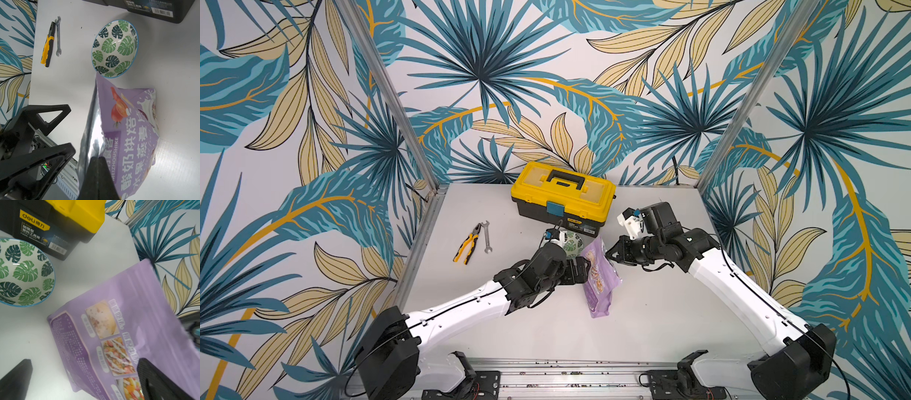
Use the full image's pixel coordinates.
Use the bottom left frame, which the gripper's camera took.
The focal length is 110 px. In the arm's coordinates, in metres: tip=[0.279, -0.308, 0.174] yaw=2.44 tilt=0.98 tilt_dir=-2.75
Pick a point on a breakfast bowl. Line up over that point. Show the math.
Breakfast bowl: pixel (14, 272)
Spot straight below the gripper: (37, 352)
Gap right in the image: about -0.067 m
Gap up in the image: about 0.145 m
Image right, in the arm's axes = (cos(yaw), sin(yaw)) = (cos(2.44), sin(2.44)) = (-0.764, 0.645)
Image up, in the arm's axes = (-sin(yaw), cos(yaw)) = (-0.645, -0.764)
Move = gap right * image right + gap up * image up = -0.067 * (-0.764, 0.645) + 0.145 * (-0.645, -0.764) = (-0.042, -0.154) m
Target = tip + move = (0.279, -0.308) + (-0.042, -0.154) = (0.237, -0.462) m
Length of the move = sqrt((-0.042)^2 + (-0.154)^2) = 0.160 m
Already lined up (within 0.02 m)? 0.160 >= 0.02, so no
